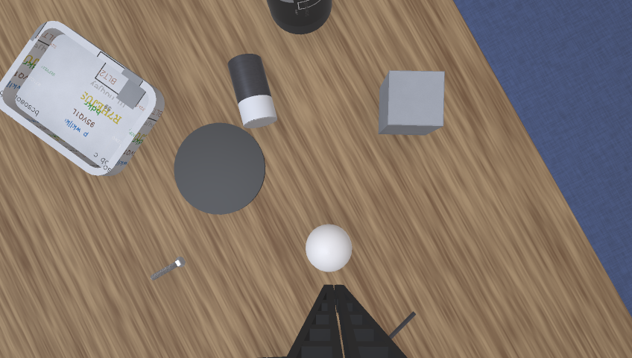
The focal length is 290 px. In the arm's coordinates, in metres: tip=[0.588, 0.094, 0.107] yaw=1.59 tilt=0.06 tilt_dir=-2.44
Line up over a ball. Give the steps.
Ball: pixel (329, 247)
Where the gripper would land: (330, 250)
Error right in the picture ≈ -0.001 m
Error up in the picture ≈ 0.002 m
Picture right, in the arm's axes = (cos(yaw), sin(yaw)) = (cos(1.59), sin(1.59)) = (-0.019, 1.000)
Picture up, in the arm's axes = (-sin(yaw), cos(yaw)) = (-1.000, -0.019)
Move = error right × picture right + error up × picture up = -0.001 × (-0.019, 1.000) + 0.002 × (-1.000, -0.019) = (-0.002, -0.001) m
Target = tip + move = (0.588, 0.094) + (-0.002, -0.001) = (0.586, 0.093) m
Distance to move = √((-0.002)² + (-0.001)²) = 0.002 m
Lined up to begin with (within 0.02 m)? 0.002 < 0.02, so yes
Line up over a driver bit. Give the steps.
Driver bit: pixel (402, 325)
Where the gripper would land: (330, 250)
Error right in the picture ≈ 0.070 m
Error up in the picture ≈ -0.080 m
Picture right, in the arm's axes = (cos(yaw), sin(yaw)) = (cos(1.59), sin(1.59)) = (-0.019, 1.000)
Picture up, in the arm's axes = (-sin(yaw), cos(yaw)) = (-1.000, -0.019)
Move = error right × picture right + error up × picture up = 0.070 × (-0.019, 1.000) + (-0.080) × (-1.000, -0.019) = (0.079, 0.072) m
Target = tip + move = (0.588, 0.094) + (0.079, 0.072) = (0.667, 0.166) m
Distance to move = √(0.079² + 0.072²) = 0.107 m
Lined up to begin with (within 0.02 m)? 0.107 ≥ 0.02, so no
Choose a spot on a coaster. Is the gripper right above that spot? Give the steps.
Coaster: pixel (219, 168)
Where the gripper would land: (330, 250)
Error right in the picture ≈ -0.111 m
Error up in the picture ≈ 0.071 m
Picture right, in the arm's axes = (cos(yaw), sin(yaw)) = (cos(1.59), sin(1.59)) = (-0.019, 1.000)
Picture up, in the arm's axes = (-sin(yaw), cos(yaw)) = (-1.000, -0.019)
Move = error right × picture right + error up × picture up = -0.111 × (-0.019, 1.000) + 0.071 × (-1.000, -0.019) = (-0.069, -0.112) m
Target = tip + move = (0.588, 0.094) + (-0.069, -0.112) = (0.519, -0.018) m
Distance to move = √((-0.069)² + (-0.112)²) = 0.132 m
Lined up (within 0.02 m)? 0.132 ≥ 0.02, so no
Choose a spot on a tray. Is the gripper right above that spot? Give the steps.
Tray: pixel (80, 100)
Where the gripper would land: (330, 250)
Error right in the picture ≈ -0.257 m
Error up in the picture ≈ 0.142 m
Picture right, in the arm's axes = (cos(yaw), sin(yaw)) = (cos(1.59), sin(1.59)) = (-0.019, 1.000)
Picture up, in the arm's axes = (-sin(yaw), cos(yaw)) = (-1.000, -0.019)
Move = error right × picture right + error up × picture up = -0.257 × (-0.019, 1.000) + 0.142 × (-1.000, -0.019) = (-0.137, -0.260) m
Target = tip + move = (0.588, 0.094) + (-0.137, -0.260) = (0.451, -0.166) m
Distance to move = √((-0.137)² + (-0.260)²) = 0.294 m
Lined up (within 0.02 m)? 0.294 ≥ 0.02, so no
